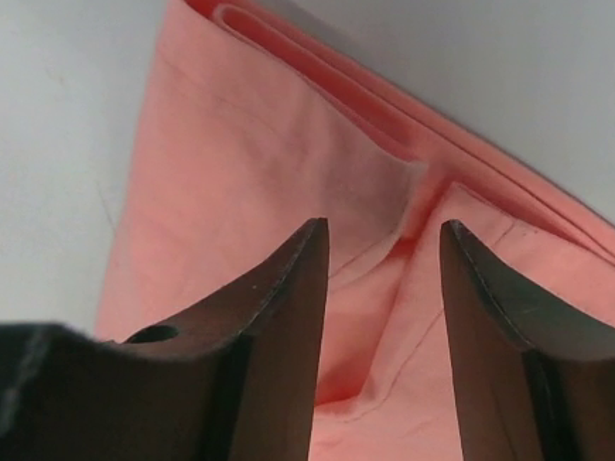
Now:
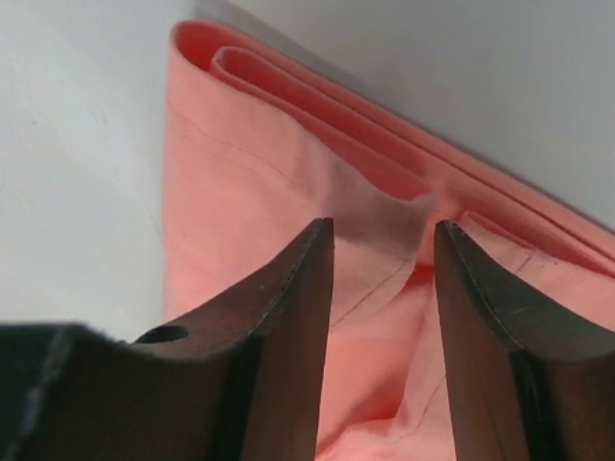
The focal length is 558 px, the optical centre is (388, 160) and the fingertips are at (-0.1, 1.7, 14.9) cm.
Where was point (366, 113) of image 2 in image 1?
[360, 80]
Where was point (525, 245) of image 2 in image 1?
[507, 215]
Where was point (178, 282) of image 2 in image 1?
[139, 249]
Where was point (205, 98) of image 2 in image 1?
[206, 49]
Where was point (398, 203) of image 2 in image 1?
[390, 174]
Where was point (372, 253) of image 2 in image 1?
[357, 223]
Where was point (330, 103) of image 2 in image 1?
[326, 69]
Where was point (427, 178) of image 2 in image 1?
[416, 147]
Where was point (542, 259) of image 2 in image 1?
[523, 228]
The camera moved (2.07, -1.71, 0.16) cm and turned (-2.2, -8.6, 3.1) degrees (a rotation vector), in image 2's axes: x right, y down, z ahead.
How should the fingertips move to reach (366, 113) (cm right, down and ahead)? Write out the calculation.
Match in image 1: (360, 80)
Lens distortion: small
With the camera's turn undone = (360, 80) rotated by (2.2, 8.6, -3.1) degrees = (439, 57)
Shift in x = 439 − 366 = 73 px
Pixels from centre = 439 − 388 = 51 px
Depth = (focal length × move right − pixels from centre × move ahead) / shift = (558 × 2.07 − 51 × 0.16) / 73 = (1155.06 − 8.16) / 73 = 1146.9 / 73 = 15.7 cm
Right of the camera = (x − centre x) × depth / focal length = (366 − 388) × 15.7 / 558 = -0.6 cm
Down from the camera = (y − centre y) × depth / focal length = (113 − 160) × 15.7 / 558 = -1.3 cm
Offset = (right, down, depth) − fingertips = (-0.6, -1.3, 15.7) − (-0.1, 1.7, 14.9) = (-0.5, -3.0, 0.8) cm
Between the fingers? no
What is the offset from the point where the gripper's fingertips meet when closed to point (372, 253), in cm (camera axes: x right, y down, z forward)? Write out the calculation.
Match in image 1: (357, 223)
Lens distortion: small
With the camera's turn undone = (357, 223) rotated by (2.2, 8.6, -3.1) degrees = (444, 201)
Shift in x = 444 − 372 = 72 px
Pixels from centre = 444 − 388 = 56 px
Depth = (focal length × move right − pixels from centre × move ahead) / shift = (558 × 2.07 − 56 × 0.16) / 72 = (1155.06 − 8.96) / 72 = 1146.1 / 72 = 15.9 cm
Right of the camera = (x − centre x) × depth / focal length = (372 − 388) × 15.9 / 558 = -0.5 cm
Down from the camera = (y − centre y) × depth / focal length = (253 − 160) × 15.9 / 558 = 2.6 cm
Offset = (right, down, depth) − fingertips = (-0.5, 2.6, 15.9) − (-0.1, 1.7, 14.9) = (-0.4, 0.9, 1.0) cm
Between the fingers? maybe
